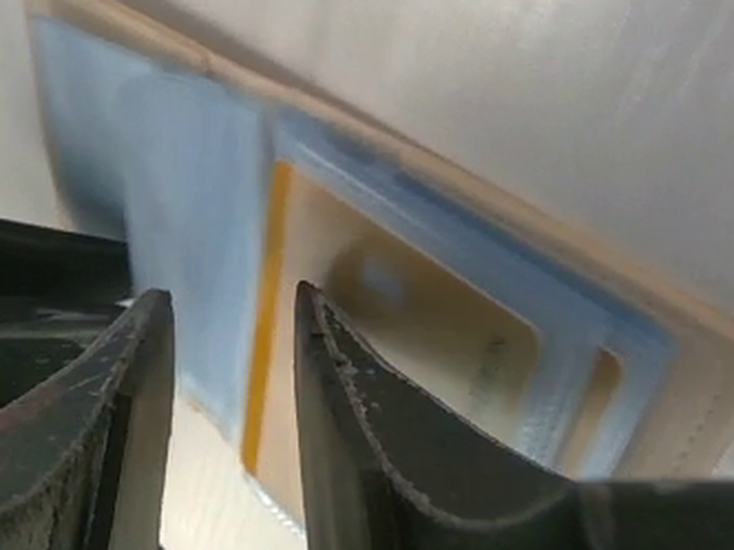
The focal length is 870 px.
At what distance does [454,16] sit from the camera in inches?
4.81

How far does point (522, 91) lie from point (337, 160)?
1.40 inches

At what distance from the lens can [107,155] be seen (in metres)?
0.18

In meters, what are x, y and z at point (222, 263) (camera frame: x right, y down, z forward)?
(-0.029, -0.002, 0.171)

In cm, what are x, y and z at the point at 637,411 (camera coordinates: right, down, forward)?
(3.7, 1.9, 12.7)

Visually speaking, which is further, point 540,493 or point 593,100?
point 593,100

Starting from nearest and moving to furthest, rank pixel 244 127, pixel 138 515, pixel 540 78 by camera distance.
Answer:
1. pixel 138 515
2. pixel 540 78
3. pixel 244 127

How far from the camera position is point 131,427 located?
0.09 m

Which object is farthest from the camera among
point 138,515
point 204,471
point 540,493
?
point 204,471

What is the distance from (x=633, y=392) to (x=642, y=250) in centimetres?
2.0

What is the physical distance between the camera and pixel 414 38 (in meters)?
0.13

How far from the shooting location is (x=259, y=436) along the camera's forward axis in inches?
7.44

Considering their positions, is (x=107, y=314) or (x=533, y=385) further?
(x=107, y=314)

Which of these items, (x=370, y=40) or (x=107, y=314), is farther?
(x=107, y=314)

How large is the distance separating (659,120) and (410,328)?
0.05m

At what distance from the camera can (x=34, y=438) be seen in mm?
81

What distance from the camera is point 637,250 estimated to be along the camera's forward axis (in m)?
0.12

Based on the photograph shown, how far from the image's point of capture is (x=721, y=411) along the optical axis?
0.398ft

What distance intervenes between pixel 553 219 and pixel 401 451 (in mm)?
56

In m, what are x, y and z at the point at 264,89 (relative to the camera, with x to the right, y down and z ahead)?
(-0.018, -0.033, 0.153)

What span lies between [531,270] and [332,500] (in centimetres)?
5.2

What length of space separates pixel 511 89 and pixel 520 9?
1.1cm

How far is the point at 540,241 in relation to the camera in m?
0.13
